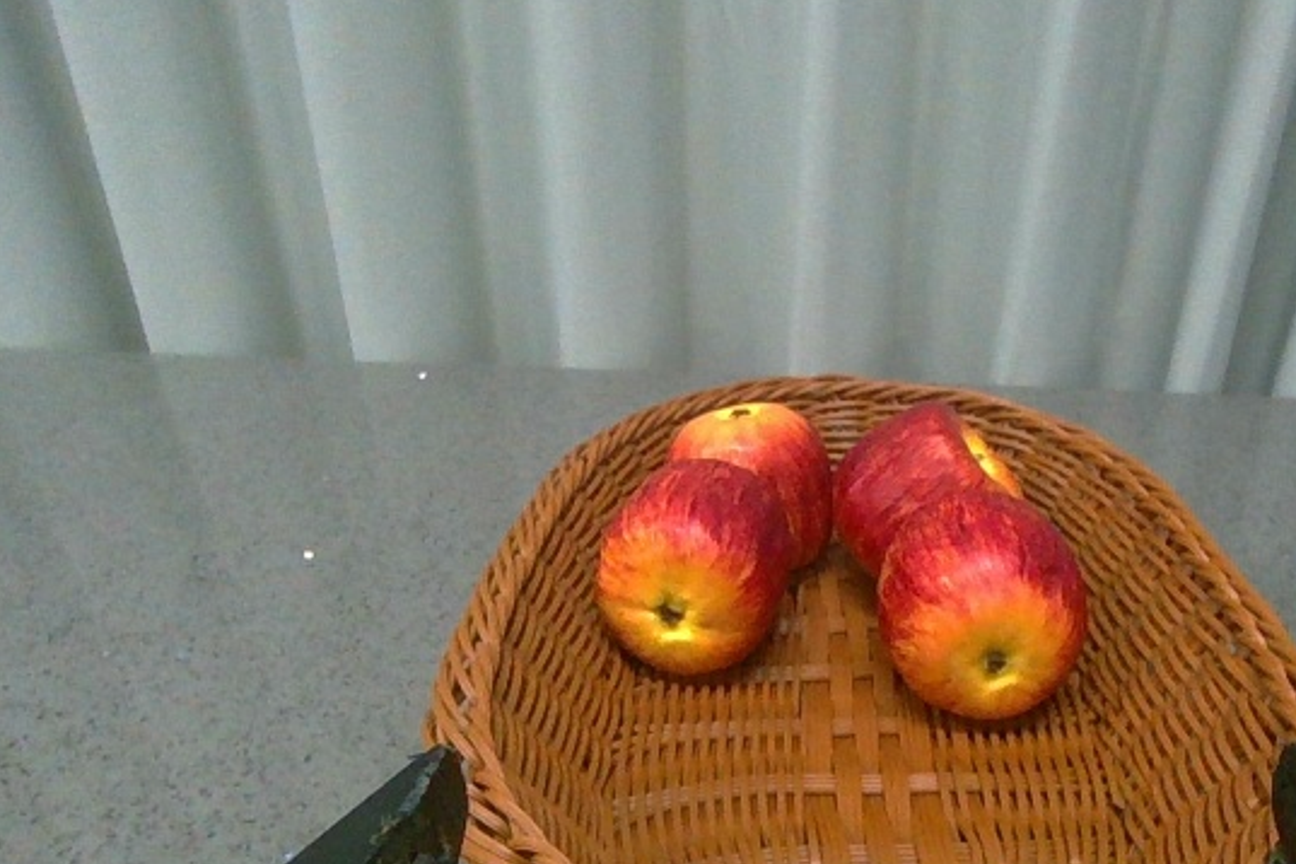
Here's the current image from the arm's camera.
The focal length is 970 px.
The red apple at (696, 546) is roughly 6.2 centimetres across.
